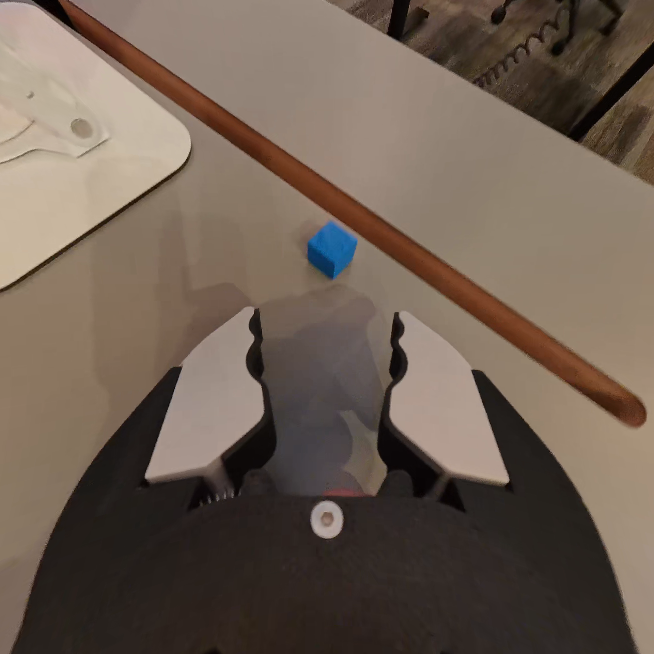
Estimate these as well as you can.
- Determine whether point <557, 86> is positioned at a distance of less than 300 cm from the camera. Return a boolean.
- True
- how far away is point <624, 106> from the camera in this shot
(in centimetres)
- In camera coordinates, point <624, 106> has a depth of 141.3 cm.
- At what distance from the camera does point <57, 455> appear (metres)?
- The camera sees point <57, 455> at a depth of 0.132 m.
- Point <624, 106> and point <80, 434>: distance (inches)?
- Point <624, 106> and point <80, 434> are 94.7 in apart.
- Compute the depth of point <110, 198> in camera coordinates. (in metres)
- Relative to the camera, point <110, 198> sits at a depth of 0.172 m.
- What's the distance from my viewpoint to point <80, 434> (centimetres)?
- In this image, the depth of point <80, 434> is roughly 13.5 cm.
